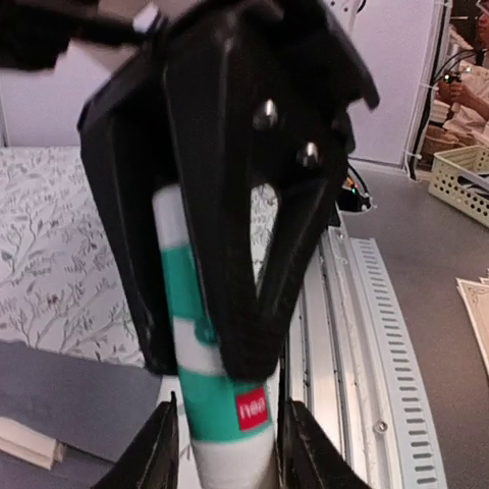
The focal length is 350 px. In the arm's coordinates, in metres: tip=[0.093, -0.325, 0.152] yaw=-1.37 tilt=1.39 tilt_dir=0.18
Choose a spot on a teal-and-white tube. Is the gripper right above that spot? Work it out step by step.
Teal-and-white tube: at (227, 412)
Going straight down, the gripper lands at: (231, 415)
Gap right in the picture: about -0.003 m
Gap up in the picture: about -0.008 m
Picture right, in the arm's axes = (cos(yaw), sin(yaw)) = (cos(-1.37), sin(-1.37)) = (0.199, -0.980)
Picture up, in the arm's axes = (-sin(yaw), cos(yaw)) = (0.980, 0.199)
Move = gap right * picture right + gap up * picture up = -0.003 * (0.199, -0.980) + (-0.008) * (0.980, 0.199) = (-0.008, 0.001) m
Target = tip + move = (0.093, -0.325) + (-0.008, 0.001) = (0.085, -0.324) m
Length of the move = sqrt((-0.008)^2 + 0.001^2) = 0.008 m
Lined up (within 0.02 m)? 0.008 < 0.02, so yes
